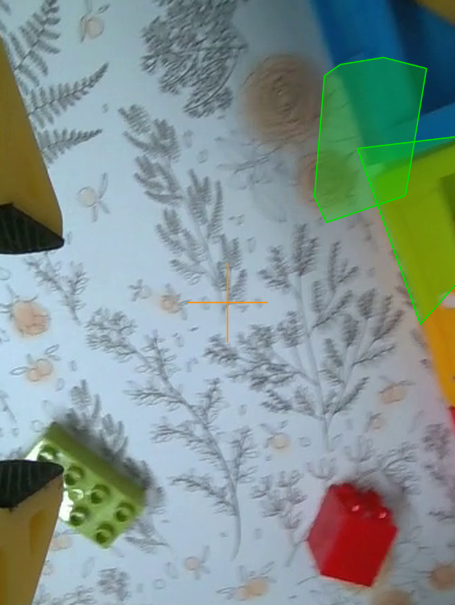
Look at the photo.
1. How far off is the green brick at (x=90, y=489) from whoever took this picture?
about 25.9 cm
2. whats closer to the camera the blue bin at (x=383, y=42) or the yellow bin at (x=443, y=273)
the blue bin
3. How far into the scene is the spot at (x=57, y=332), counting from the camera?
about 26.5 cm
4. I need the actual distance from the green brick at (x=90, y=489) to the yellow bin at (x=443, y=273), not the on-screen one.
about 19.8 cm
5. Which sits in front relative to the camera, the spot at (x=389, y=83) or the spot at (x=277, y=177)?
the spot at (x=389, y=83)
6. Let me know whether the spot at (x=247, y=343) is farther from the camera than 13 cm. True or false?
true
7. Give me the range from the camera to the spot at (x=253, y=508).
about 29.1 cm
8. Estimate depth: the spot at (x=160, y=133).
about 25.5 cm
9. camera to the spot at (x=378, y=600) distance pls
about 30.9 cm
